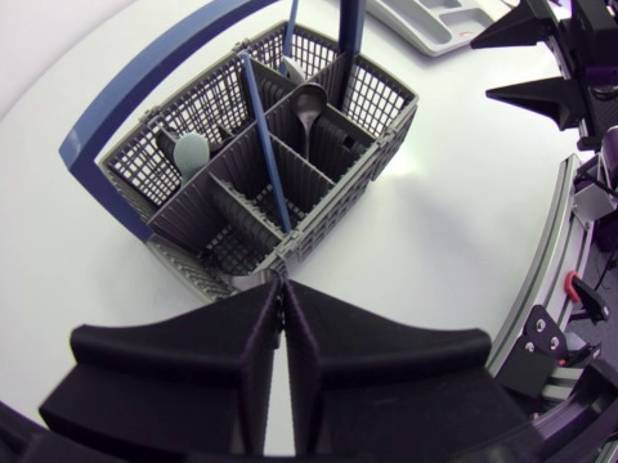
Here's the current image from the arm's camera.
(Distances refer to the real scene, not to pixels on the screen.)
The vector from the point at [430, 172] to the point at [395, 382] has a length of 32 centimetres.
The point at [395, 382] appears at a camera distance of 4 centimetres.
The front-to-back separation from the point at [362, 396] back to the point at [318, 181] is 16 centimetres.
